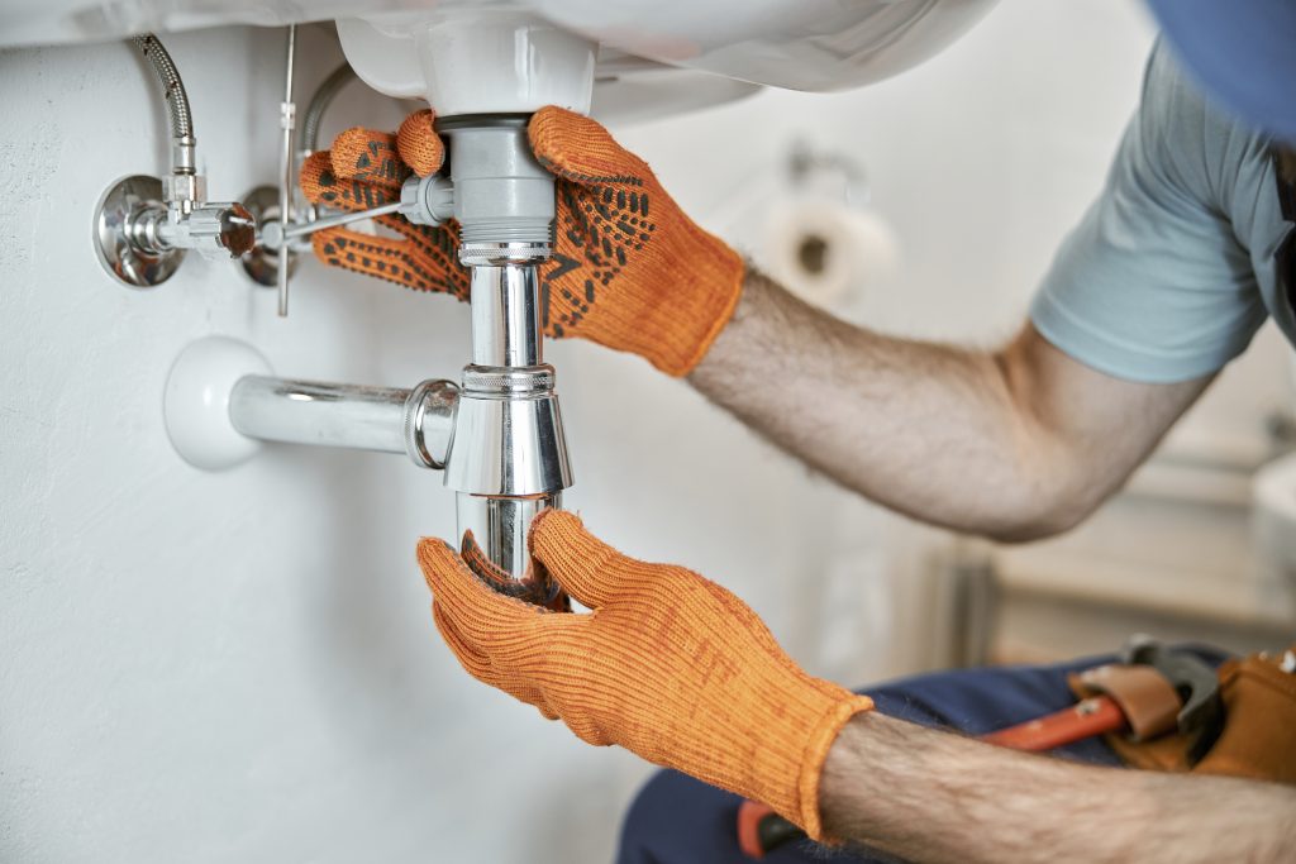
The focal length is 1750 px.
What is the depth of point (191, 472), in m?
0.884
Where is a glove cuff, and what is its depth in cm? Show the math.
Position in the image: (819, 758)
Edge pixels: (801, 826), (847, 692)
Size in pixels = √((847 - 801)² + (826 - 692)²) = 142 px
Real size ≈ 6.1 cm
Distance = focal length · real size / size in pixels = 1750 · 6.1 / 142 = 75.2 cm
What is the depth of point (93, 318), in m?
0.823
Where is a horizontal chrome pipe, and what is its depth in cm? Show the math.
Position in the image: (348, 415)
Edge pixels: (229, 404), (452, 425)
Size in pixels = √((452 - 229)² + (425 - 404)²) = 224 px
Real size ≈ 10.9 cm
Distance = focal length · real size / size in pixels = 1750 · 10.9 / 224 = 85.2 cm
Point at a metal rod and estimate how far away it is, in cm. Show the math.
Position in the image: (286, 167)
Edge pixels: (281, 315), (291, 24)
Size in pixels = √((291 - 281)² + (315 - 24)²) = 291 px
Real size ≈ 14.2 cm
Distance = focal length · real size / size in pixels = 1750 · 14.2 / 291 = 85.4 cm
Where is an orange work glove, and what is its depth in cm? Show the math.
Position in the image: (648, 666)
Edge pixels: (419, 557), (827, 752)
Size in pixels = √((827 - 419)² + (752 - 557)²) = 452 px
Real size ≈ 20.0 cm
Distance = focal length · real size / size in pixels = 1750 · 20.0 / 452 = 77.4 cm
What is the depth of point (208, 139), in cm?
87.1
